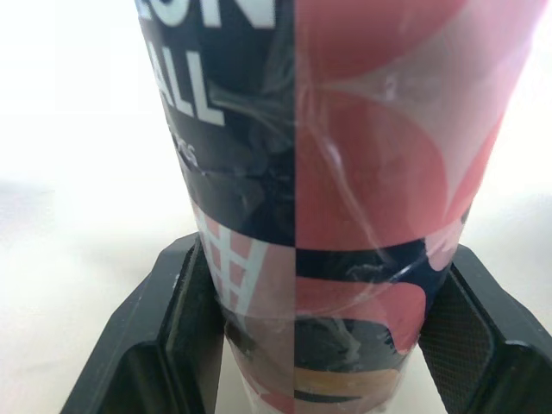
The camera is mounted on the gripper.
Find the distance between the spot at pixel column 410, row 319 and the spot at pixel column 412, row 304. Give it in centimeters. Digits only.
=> 0.4
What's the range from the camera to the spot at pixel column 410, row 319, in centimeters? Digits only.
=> 6.2
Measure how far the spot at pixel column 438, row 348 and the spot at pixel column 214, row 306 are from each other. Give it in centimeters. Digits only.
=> 4.7
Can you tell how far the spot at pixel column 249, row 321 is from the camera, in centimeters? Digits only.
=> 6.2
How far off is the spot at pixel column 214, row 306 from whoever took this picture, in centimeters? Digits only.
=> 6.9
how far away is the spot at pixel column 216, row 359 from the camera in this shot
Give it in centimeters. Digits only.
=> 7.0
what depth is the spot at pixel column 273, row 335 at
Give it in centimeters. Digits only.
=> 6.1
